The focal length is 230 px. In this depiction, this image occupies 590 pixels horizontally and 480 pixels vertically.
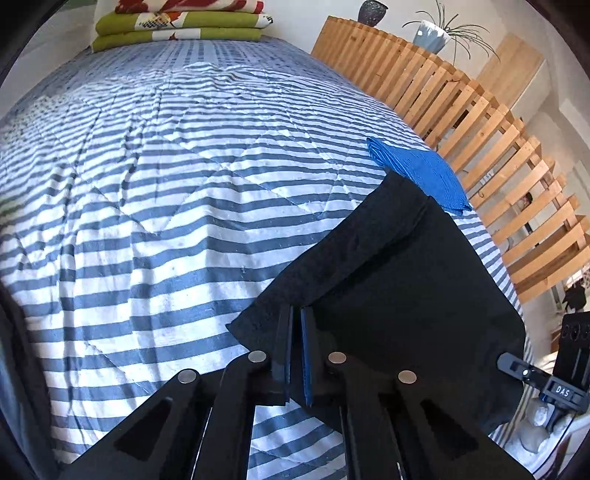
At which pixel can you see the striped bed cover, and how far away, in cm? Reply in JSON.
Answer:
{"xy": [155, 192], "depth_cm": 17.4}

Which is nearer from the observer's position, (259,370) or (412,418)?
(412,418)

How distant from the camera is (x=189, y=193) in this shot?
18.3 centimetres

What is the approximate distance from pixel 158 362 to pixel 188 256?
3.16 inches

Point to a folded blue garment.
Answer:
(423, 170)

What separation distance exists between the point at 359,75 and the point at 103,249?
0.971m

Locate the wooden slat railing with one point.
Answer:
(479, 122)

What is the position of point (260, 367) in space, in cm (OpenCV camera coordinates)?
(-1.2, 4.0, 7.0)

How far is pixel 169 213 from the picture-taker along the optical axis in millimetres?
168

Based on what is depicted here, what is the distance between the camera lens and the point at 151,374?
10.8 centimetres

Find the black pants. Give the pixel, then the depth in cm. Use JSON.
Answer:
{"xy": [398, 280], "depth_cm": 16.3}

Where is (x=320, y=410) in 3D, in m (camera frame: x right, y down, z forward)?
(0.016, 0.101, 0.116)

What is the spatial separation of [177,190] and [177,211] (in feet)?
0.081

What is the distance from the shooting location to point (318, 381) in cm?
6.6

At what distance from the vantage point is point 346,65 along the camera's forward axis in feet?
2.344

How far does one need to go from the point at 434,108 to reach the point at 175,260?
74.3cm

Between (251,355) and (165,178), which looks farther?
(165,178)

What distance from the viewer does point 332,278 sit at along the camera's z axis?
0.495 feet

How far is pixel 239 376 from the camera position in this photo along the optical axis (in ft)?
0.210

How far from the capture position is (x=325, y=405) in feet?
0.208

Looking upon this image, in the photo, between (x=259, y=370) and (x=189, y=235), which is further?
(x=189, y=235)
